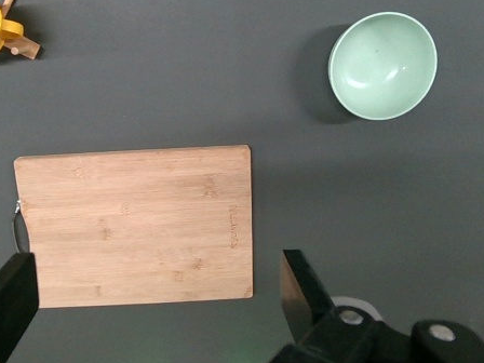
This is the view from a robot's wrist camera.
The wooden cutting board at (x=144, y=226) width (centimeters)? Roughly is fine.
32
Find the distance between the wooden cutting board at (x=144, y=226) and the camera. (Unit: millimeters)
606
